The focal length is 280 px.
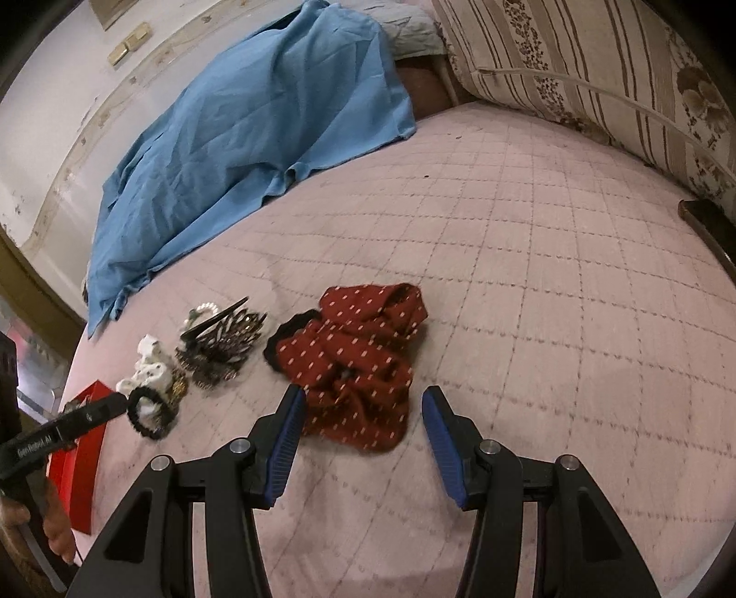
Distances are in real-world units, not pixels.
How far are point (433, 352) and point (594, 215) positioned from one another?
0.169 metres

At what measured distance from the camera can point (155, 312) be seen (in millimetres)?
382

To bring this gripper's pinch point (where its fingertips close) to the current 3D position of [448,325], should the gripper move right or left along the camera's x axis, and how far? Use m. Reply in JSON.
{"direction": "right", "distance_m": 0.047}

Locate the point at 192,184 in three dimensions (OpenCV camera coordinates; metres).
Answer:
(-0.336, -0.261, 0.436)

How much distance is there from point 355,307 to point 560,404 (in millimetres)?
112

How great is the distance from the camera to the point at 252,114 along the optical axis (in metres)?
0.376

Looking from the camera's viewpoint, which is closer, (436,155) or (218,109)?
(436,155)

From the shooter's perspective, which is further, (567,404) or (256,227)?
(256,227)

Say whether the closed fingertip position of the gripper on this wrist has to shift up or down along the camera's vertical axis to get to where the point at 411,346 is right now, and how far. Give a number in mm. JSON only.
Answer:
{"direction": "up", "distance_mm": 20}

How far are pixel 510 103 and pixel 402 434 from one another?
0.516 meters

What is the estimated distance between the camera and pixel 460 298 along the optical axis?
0.162 meters

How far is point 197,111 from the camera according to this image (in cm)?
35.8

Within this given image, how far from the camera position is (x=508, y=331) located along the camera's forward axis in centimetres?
13.4

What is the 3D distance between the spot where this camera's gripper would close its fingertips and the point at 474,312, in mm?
77

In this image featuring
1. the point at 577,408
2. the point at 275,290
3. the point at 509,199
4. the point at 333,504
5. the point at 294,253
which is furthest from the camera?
the point at 294,253

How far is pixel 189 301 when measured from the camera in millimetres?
336

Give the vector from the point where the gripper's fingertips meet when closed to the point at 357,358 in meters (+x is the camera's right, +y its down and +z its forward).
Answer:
(-0.004, -0.018, -0.004)

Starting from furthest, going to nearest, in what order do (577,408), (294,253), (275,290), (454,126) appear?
1. (454,126)
2. (294,253)
3. (275,290)
4. (577,408)

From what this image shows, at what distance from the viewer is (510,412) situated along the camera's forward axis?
10.9cm

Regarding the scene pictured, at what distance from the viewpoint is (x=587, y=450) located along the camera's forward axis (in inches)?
3.15

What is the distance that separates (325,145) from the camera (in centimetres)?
44.2

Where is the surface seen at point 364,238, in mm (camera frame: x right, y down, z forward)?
(1, -70, 245)

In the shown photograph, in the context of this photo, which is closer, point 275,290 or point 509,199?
point 509,199

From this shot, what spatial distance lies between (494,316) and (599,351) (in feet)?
0.206

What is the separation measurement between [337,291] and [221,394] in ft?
0.435

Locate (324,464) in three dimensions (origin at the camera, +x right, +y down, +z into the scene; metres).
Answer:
(-0.020, 0.076, 0.132)

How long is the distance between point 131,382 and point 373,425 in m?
0.248
